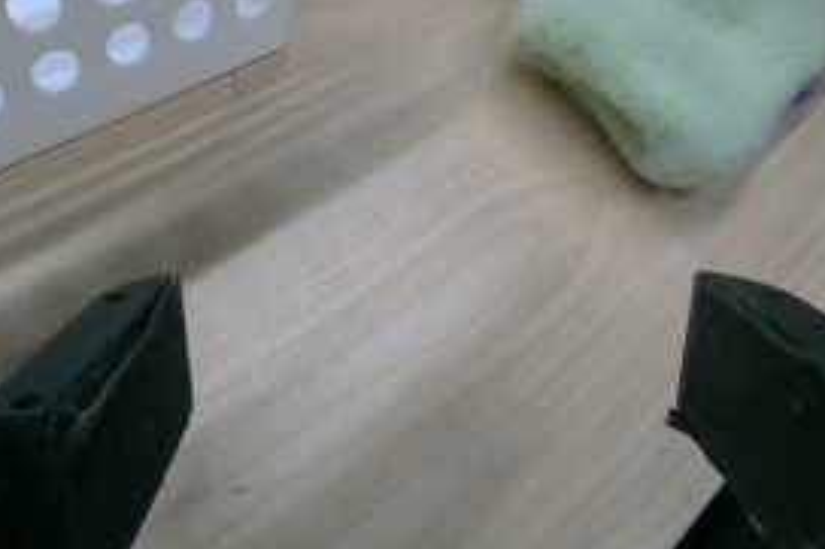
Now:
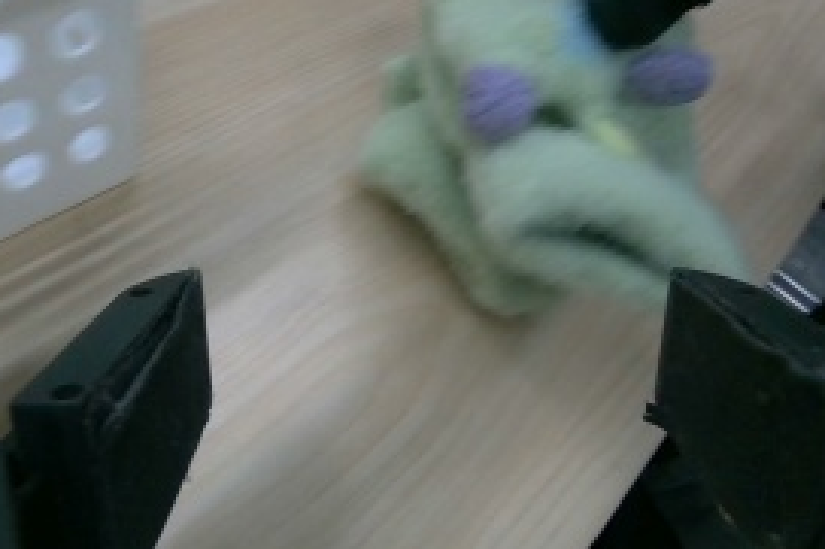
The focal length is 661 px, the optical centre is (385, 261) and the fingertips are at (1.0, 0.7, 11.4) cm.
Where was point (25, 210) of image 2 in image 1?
[191, 64]
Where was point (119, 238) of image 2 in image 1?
[275, 103]
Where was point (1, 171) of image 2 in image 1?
[175, 16]
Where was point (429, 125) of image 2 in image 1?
out of view
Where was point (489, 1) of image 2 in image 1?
out of view
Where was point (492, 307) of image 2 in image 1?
[656, 180]
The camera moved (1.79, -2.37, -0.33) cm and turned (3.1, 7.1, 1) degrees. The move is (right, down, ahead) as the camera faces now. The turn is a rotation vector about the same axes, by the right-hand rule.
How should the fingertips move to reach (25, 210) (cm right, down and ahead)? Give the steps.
Same point in image 1: (191, 64)
Lens distortion: small
With the camera's turn undone = (191, 64) rotated by (-3.1, -7.1, -1) degrees = (99, 99)
Parallax in y = 99 - 210 = -111 px
Pixels from centre = 99 - 261 = -162 px
Depth = (focal length * move down - pixels from centre * move ahead) / parallax = (661 * (-2.37) - (-162) * (-0.33)) / (-111) = (-1566.57 - 53.46) / (-111) = -1620.03 / (-111) = 14.6 cm
Right of the camera = (x - centre x) * depth / focal length = (25 - 385) * 14.6 / 661 = -8.0 cm
Down from the camera = (y - centre y) * depth / focal length = (210 - 261) * 14.6 / 661 = -1.1 cm
Offset = (right, down, depth) - fingertips = (-8.0, -1.1, 14.6) - (1.0, 0.7, 11.4) = (-9.0, -1.8, 3.2) cm
Between the fingers? no
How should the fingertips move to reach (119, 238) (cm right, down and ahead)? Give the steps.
Same point in image 1: (275, 103)
Lens distortion: small
With the camera's turn undone = (275, 103) rotated by (-3.1, -7.1, -1) degrees = (188, 139)
Parallax in y = 139 - 238 = -99 px
Pixels from centre = 139 - 261 = -122 px
Depth = (focal length * move down - pixels from centre * move ahead) / parallax = (661 * (-2.37) - (-122) * (-0.33)) / (-99) = (-1566.57 - 40.26) / (-99) = -1606.83 / (-99) = 16.2 cm
Right of the camera = (x - centre x) * depth / focal length = (119 - 385) * 16.2 / 661 = -6.5 cm
Down from the camera = (y - centre y) * depth / focal length = (238 - 261) * 16.2 / 661 = -0.6 cm
Offset = (right, down, depth) - fingertips = (-6.5, -0.6, 16.2) - (1.0, 0.7, 11.4) = (-7.5, -1.3, 4.8) cm
Between the fingers? no
